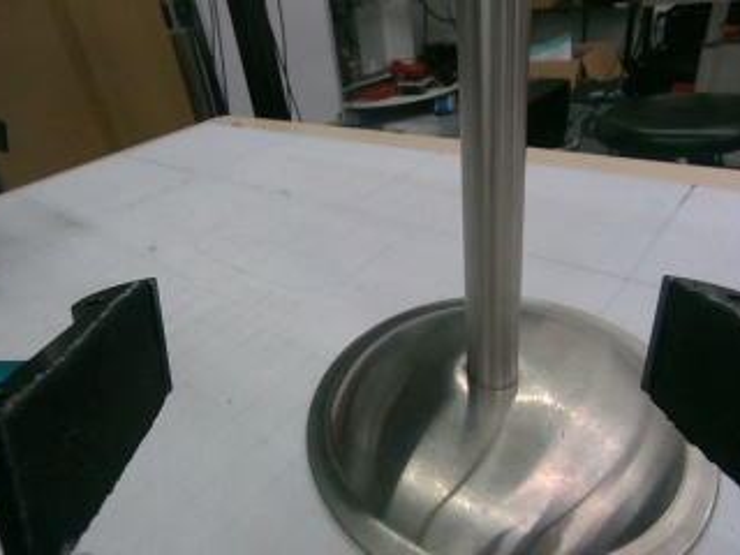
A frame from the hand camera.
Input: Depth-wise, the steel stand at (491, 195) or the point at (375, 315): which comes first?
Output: steel stand at (491, 195)
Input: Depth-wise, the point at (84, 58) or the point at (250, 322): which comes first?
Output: point at (250, 322)
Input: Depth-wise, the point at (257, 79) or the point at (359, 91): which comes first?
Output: point at (257, 79)
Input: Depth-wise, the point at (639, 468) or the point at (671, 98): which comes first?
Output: point at (639, 468)
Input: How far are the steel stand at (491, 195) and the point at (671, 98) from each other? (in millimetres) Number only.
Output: 1241
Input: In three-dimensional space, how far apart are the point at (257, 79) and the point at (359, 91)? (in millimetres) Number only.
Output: 1641
